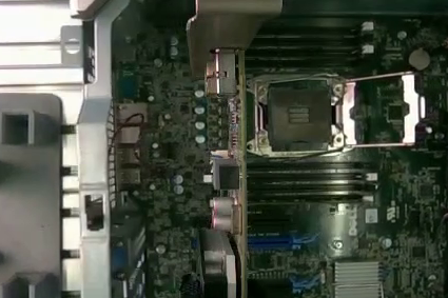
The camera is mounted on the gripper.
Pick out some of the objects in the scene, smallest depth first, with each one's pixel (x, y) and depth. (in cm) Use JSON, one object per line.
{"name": "blue plastic part", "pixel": [119, 256], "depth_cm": 27.1}
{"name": "blue plastic part", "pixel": [128, 83], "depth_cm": 37.0}
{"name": "blue plastic part", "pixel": [300, 284], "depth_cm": 37.7}
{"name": "blue plastic part", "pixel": [255, 242], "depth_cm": 38.3}

